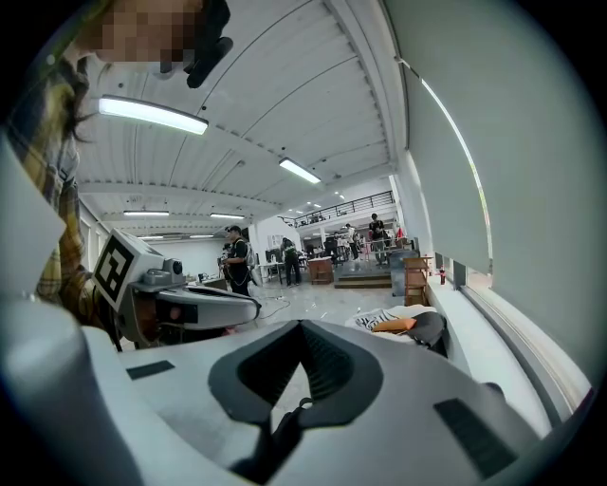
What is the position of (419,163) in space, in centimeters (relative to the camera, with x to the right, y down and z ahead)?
(169.5, -122.3, 157.1)

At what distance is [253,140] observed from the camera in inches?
70.59

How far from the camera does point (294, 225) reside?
578.3cm

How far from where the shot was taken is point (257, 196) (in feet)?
12.73

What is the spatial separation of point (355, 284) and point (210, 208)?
4584 millimetres

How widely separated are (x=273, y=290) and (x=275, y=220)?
2.65 metres

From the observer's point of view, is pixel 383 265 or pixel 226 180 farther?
pixel 383 265

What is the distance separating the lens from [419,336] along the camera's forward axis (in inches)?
27.51

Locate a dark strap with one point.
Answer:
[274,442]

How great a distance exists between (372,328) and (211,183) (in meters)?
3.71

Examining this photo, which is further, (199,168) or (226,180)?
(226,180)

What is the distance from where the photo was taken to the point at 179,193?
242.9 cm

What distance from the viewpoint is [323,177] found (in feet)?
11.12

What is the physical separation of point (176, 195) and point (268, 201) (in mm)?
2587

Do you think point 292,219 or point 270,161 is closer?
point 270,161

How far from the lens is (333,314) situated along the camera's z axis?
208.9cm

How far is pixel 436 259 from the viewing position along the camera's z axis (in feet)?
5.79

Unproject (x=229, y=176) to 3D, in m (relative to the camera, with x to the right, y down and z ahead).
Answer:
(-1.530, -1.464, 2.562)
